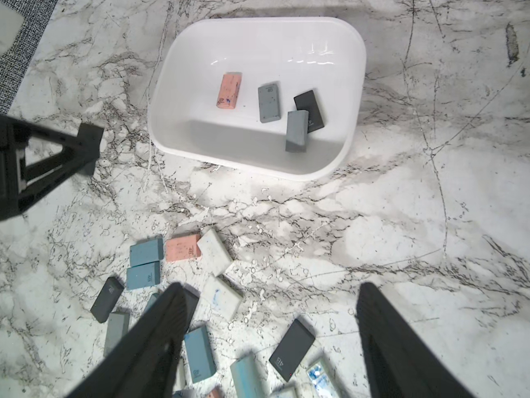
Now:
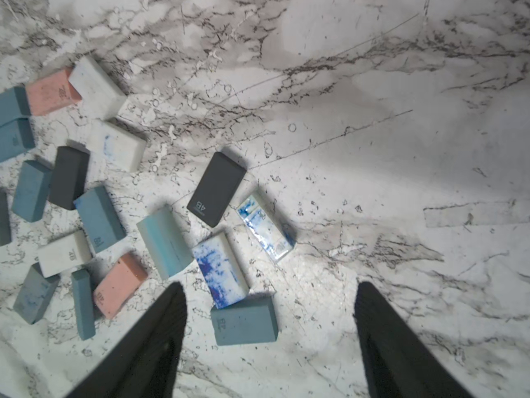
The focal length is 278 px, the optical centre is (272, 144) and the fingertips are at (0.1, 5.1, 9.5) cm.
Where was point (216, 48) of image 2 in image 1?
[300, 241]
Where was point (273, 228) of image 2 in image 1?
[334, 394]
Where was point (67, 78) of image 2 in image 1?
[196, 241]
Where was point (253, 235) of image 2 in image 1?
[317, 394]
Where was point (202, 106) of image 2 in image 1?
[286, 280]
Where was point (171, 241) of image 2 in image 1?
[254, 388]
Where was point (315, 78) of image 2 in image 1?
[368, 278]
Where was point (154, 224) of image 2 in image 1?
[243, 370]
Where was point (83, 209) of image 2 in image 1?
[189, 343]
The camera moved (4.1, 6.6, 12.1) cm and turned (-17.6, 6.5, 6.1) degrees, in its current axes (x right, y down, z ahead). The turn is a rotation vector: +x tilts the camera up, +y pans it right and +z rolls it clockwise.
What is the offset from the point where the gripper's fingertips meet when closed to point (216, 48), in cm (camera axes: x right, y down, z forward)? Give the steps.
Match in image 1: (300, 241)
Lens distortion: small, but non-square pixels can throw off triangulation
Estimated depth ≈ 20.3 cm
Right of the camera ≈ -4.1 cm
Down from the camera ≈ -6.5 cm
From the fingertips = (right, down, depth) − fingertips = (-4.1, -6.5, 20.3) − (0.1, 5.1, 9.5) = (-4.2, -11.6, 10.8) cm
Between the fingers? no
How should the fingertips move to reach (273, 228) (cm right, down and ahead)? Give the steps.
Match in image 1: (334, 394)
Lens distortion: small
Corrected for the turn = (334, 394) rotated by (17.6, -6.5, -6.1) degrees = (310, 262)
Shift in x = 310 − 273 = 37 px
Pixels from centre = 310 − 272 = 38 px
Depth = (focal length × move right − pixels from centre × move ahead) ÷ shift = (278 × 4.1 − 38 × 12.1) ÷ 37 = (1139.8 − 459.8) ÷ 37 = 680 ÷ 37 = 18.4 cm
Right of the camera ≈ 0.1 cm
Down from the camera ≈ 5.2 cm
From the fingertips = (right, down, depth) − fingertips = (0.1, 5.2, 18.4) − (0.1, 5.1, 9.5) = (0.0, 0.1, 8.9) cm
Between the fingers? no
